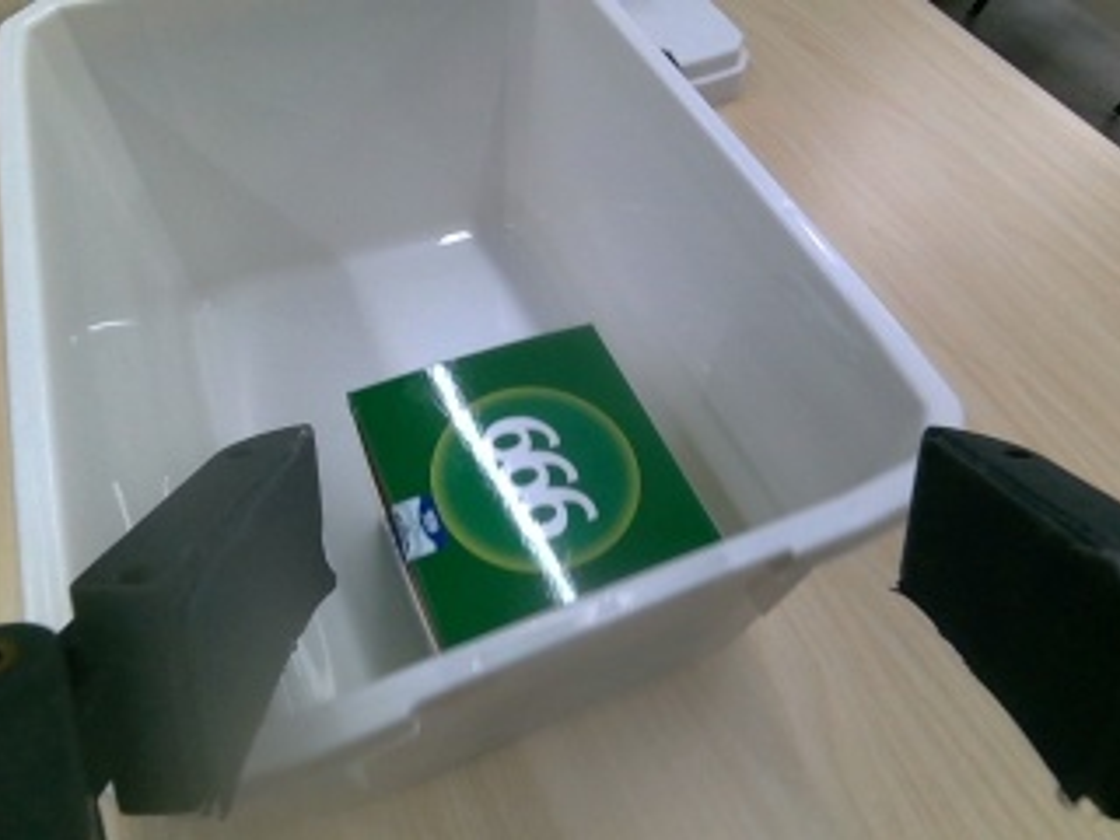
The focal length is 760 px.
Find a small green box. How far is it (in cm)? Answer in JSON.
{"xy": [537, 498], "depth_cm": 19.2}
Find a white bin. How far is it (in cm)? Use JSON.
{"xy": [337, 190], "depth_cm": 31.0}
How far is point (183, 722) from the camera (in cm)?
6.8
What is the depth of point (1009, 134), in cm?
40.6
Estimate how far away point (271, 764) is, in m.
0.105
